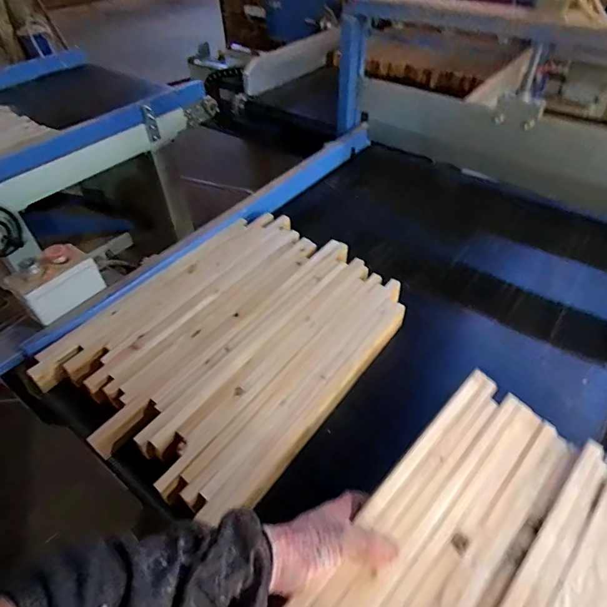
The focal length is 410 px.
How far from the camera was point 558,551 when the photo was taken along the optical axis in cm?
47.1

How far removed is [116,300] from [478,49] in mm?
1885

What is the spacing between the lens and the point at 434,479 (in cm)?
52.6

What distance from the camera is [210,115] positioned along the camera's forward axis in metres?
1.708

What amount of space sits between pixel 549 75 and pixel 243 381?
1.891 metres

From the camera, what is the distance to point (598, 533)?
48.0 centimetres

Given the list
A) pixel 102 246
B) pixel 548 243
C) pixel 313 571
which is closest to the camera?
pixel 313 571

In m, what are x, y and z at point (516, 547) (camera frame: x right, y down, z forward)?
(0.246, 0.282, 0.479)

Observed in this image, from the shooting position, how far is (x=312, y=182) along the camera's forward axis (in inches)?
44.05

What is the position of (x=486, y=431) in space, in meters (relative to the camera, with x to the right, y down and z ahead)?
(0.255, 0.178, 0.575)

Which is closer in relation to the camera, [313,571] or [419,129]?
[313,571]

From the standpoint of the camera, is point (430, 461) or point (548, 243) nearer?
point (430, 461)

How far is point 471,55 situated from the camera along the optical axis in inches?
72.39

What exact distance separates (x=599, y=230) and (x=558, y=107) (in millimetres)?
1281

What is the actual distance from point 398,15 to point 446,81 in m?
0.621

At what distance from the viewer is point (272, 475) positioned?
0.571m

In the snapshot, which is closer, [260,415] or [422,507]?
[422,507]

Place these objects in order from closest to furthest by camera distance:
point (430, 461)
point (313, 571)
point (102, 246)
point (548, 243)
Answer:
point (313, 571)
point (430, 461)
point (548, 243)
point (102, 246)

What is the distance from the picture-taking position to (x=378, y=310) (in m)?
0.749

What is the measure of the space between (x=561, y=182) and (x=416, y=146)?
0.493 metres

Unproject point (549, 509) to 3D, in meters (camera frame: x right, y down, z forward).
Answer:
(0.301, 0.252, 0.506)

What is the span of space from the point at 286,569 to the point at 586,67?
2.155 metres

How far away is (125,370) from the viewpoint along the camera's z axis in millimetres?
669
